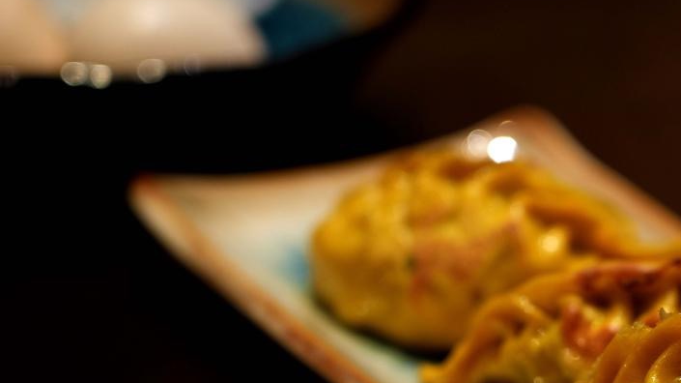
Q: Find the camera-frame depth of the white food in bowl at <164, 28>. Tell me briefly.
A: Maybe 601 mm.
